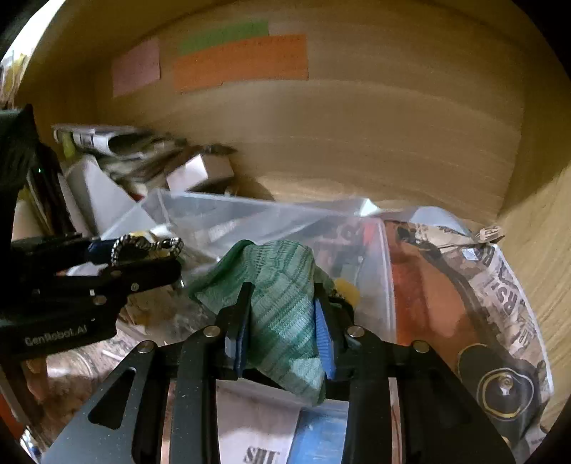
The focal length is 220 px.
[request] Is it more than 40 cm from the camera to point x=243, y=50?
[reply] No
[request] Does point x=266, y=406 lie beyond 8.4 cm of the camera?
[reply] Yes
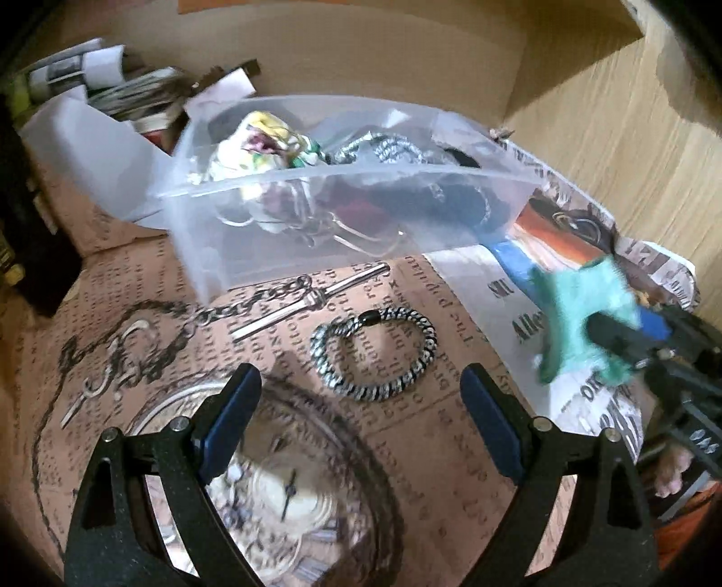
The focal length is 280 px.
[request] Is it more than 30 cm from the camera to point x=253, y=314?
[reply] No
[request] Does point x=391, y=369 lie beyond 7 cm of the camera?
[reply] Yes
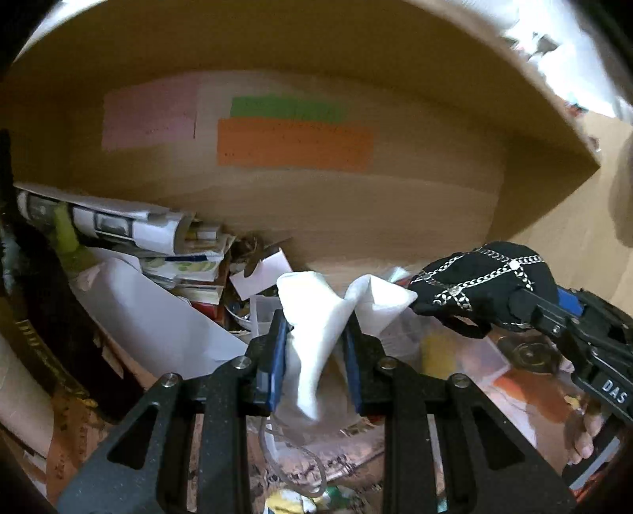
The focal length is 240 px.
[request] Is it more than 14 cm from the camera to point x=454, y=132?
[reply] Yes
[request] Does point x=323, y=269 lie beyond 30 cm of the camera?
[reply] Yes
